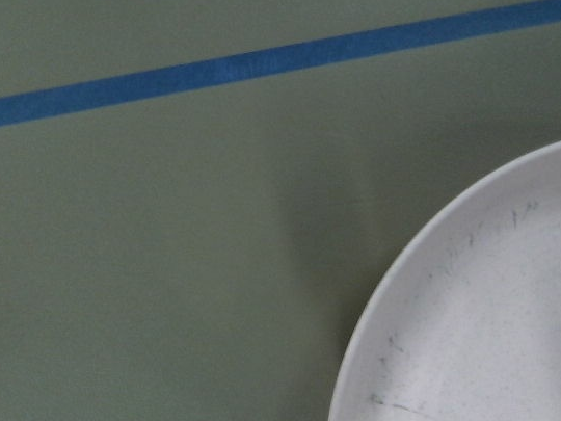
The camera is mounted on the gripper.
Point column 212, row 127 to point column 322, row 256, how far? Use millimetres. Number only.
64
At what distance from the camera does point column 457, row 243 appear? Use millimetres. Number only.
174
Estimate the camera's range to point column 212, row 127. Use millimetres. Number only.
182
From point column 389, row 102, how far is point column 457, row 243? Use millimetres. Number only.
60
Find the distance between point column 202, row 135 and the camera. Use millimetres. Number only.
182
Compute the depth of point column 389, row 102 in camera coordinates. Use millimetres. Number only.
188
